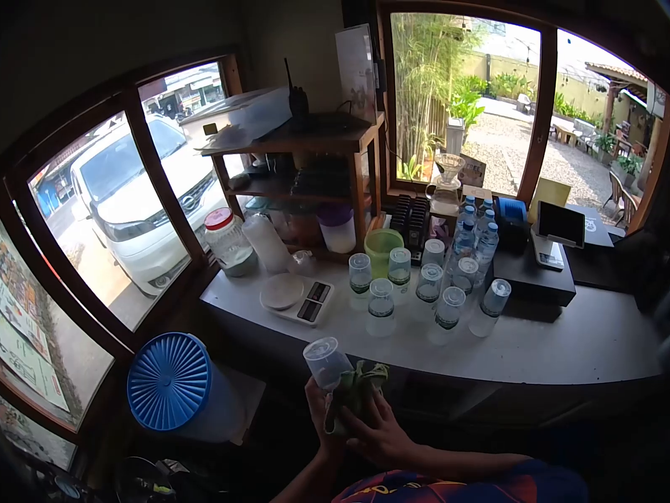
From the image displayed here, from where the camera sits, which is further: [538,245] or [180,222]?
[180,222]

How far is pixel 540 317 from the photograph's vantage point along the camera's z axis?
0.623 metres

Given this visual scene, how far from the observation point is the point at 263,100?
80.9cm

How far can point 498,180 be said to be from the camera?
3418 mm

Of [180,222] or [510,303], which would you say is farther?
[180,222]

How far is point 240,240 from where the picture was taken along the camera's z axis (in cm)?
91.5

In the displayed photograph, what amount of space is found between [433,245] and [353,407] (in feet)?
1.634

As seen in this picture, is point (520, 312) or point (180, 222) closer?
point (520, 312)

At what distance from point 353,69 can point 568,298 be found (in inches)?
39.76

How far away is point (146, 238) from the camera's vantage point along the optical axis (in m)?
1.868

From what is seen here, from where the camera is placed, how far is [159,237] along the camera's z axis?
6.209 ft

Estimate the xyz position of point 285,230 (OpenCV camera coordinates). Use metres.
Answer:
(-0.196, -0.084, 1.013)

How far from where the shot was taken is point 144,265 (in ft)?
6.288

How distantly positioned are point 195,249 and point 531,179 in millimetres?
1439

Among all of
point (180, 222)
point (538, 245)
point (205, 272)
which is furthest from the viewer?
point (205, 272)

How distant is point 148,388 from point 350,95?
1115 millimetres

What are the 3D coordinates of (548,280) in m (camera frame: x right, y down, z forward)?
(0.688, 0.099, 0.616)

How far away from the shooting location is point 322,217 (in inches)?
32.39

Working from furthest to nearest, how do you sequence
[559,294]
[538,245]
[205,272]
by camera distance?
[205,272], [538,245], [559,294]

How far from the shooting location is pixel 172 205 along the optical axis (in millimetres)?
775

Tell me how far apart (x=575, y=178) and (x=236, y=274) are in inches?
235.90

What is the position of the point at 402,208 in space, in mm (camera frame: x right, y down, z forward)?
(261, -166, 962)

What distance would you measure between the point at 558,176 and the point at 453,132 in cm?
246.8
